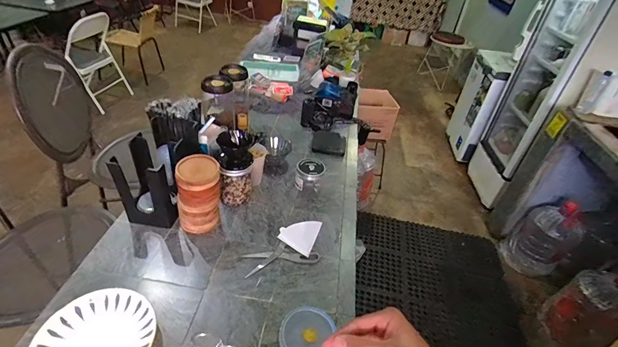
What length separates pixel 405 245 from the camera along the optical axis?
2.27 meters

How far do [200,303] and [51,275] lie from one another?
118.1cm

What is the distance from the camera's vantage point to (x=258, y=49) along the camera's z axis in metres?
2.15

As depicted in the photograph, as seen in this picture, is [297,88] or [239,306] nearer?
[239,306]

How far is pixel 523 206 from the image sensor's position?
2.21 m

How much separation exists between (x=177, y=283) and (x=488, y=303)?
1.87 m

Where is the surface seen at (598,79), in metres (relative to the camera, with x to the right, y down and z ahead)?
(1.561, -0.508, 1.775)

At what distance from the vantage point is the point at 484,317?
1902 mm

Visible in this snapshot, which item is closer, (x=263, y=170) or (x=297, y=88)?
(x=263, y=170)

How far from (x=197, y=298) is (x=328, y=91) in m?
1.03

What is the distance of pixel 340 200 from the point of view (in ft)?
3.42

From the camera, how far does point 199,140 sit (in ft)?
3.27

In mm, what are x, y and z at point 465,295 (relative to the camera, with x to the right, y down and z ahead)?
(948, 735, 1988)

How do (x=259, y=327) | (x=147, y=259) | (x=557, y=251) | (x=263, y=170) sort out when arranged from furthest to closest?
(x=557, y=251), (x=263, y=170), (x=147, y=259), (x=259, y=327)

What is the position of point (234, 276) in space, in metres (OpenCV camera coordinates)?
(-0.177, 0.245, 0.782)

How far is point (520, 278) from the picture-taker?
210.4 centimetres

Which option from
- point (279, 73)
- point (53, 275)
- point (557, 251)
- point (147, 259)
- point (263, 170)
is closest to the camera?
point (147, 259)

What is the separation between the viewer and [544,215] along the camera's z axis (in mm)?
2077

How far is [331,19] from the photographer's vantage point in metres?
2.23

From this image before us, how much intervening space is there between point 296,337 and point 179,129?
2.117 ft

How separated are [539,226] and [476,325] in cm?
76.2

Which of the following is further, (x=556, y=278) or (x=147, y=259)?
(x=556, y=278)

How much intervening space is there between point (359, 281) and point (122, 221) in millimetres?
1431
